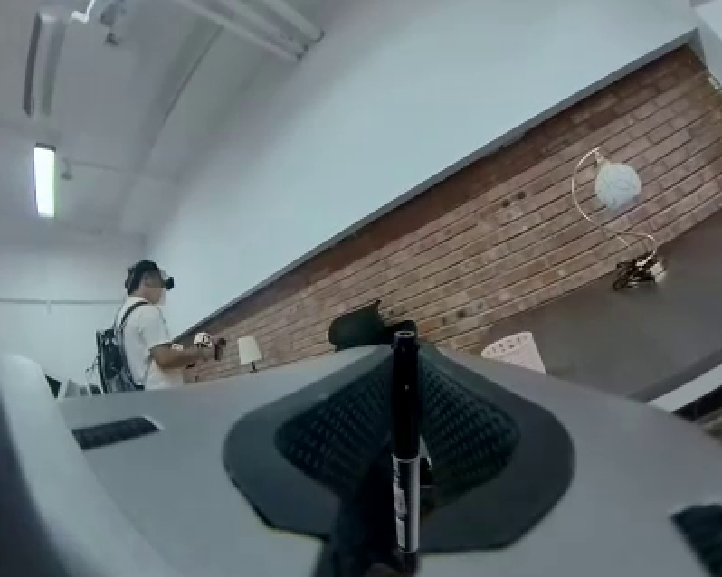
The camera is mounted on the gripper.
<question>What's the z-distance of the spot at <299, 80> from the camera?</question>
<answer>5.0 feet.</answer>
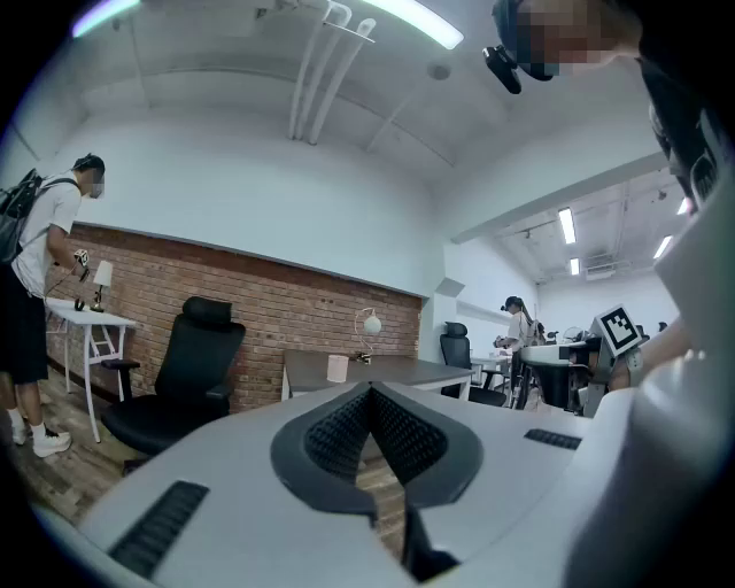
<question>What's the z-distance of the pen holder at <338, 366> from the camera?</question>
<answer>2.3 feet.</answer>
